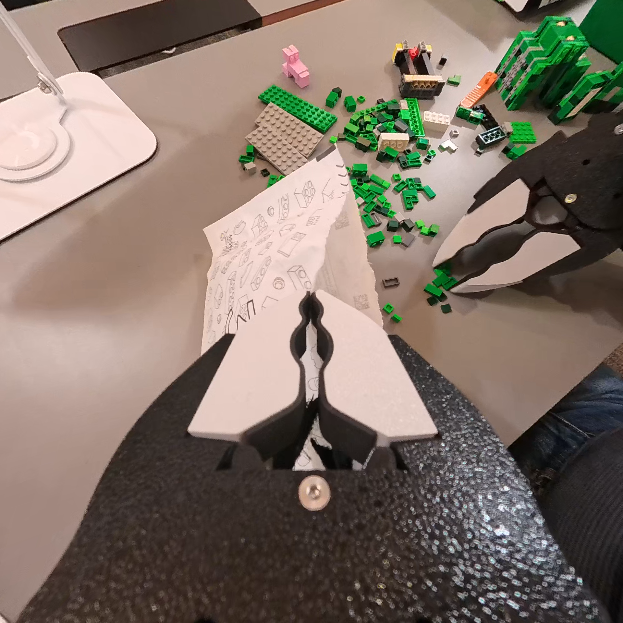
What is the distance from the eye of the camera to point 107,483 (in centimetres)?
5.4

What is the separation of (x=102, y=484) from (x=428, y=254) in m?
0.29

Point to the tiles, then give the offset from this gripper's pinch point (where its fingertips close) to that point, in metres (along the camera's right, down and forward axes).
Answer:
[438,285], offset (0.126, -0.017, 0.117)

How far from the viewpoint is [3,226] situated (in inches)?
9.91

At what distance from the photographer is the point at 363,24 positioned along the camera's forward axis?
384 mm

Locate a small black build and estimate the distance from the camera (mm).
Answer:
[418, 74], 354 mm

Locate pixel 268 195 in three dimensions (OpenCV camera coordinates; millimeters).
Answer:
(-34, -91, 207)

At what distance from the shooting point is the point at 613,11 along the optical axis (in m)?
0.36

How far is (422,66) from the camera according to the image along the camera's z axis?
34.6cm

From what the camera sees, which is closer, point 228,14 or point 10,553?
point 10,553

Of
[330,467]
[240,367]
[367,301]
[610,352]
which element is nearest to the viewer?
[240,367]

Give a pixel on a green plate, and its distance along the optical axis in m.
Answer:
[296,107], 0.320 m

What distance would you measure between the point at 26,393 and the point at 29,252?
5.24 inches

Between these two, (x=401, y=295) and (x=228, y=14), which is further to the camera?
(x=228, y=14)

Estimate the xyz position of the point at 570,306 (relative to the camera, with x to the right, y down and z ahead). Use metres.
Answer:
(0.262, -0.005, 0.265)

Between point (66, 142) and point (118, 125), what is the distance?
0.06 meters

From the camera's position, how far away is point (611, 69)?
1.256 ft

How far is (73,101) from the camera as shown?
0.30 meters

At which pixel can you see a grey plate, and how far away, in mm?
[283, 138], 300 mm

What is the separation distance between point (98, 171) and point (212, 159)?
11.7cm

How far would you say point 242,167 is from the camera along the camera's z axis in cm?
29.5

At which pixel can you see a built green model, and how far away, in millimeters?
[546,67], 303 millimeters

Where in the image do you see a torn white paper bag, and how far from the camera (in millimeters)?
(280, 236), 182 millimeters
